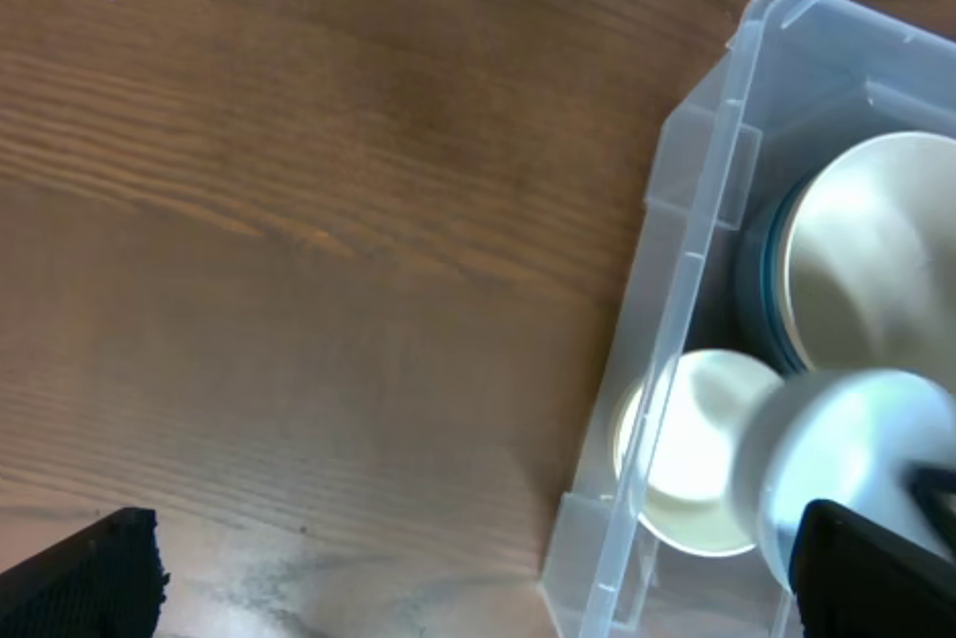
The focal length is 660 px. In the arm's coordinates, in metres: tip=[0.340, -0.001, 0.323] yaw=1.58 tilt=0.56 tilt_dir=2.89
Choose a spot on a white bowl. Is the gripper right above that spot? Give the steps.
White bowl: pixel (706, 404)
Where the gripper would land: (372, 398)
Offset right in the picture ≈ 0.211 m
Offset up in the picture ≈ -0.001 m
Picture right, in the arm's axes = (cos(yaw), sin(yaw)) = (cos(1.58), sin(1.58)) = (-0.009, 1.000)
Picture up, in the arm's axes = (-sin(yaw), cos(yaw)) = (-1.000, -0.009)
Move = offset right × picture right + offset up × picture up = 0.211 × (-0.009, 1.000) + (-0.001) × (-1.000, -0.009) = (-0.001, 0.211) m
New position = tip + move = (0.340, -0.001) + (-0.001, 0.211) = (0.339, 0.210) m
Distance to move = √((-0.001)² + 0.211²) = 0.211 m
Lined up (within 0.02 m)? 0.211 ≥ 0.02, so no
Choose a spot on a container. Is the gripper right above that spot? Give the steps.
Container: pixel (832, 76)
Where the gripper would land: (372, 398)
Offset right in the picture ≈ 0.260 m
Offset up in the picture ≈ 0.195 m
Picture right, in the arm's axes = (cos(yaw), sin(yaw)) = (cos(1.58), sin(1.58)) = (-0.009, 1.000)
Picture up, in the arm's axes = (-sin(yaw), cos(yaw)) = (-1.000, -0.009)
Move = offset right × picture right + offset up × picture up = 0.260 × (-0.009, 1.000) + 0.195 × (-1.000, -0.009) = (-0.197, 0.258) m
New position = tip + move = (0.340, -0.001) + (-0.197, 0.258) = (0.143, 0.257) m
Distance to move = √((-0.197)² + 0.258²) = 0.325 m
Lined up (within 0.02 m)? 0.325 ≥ 0.02, so no
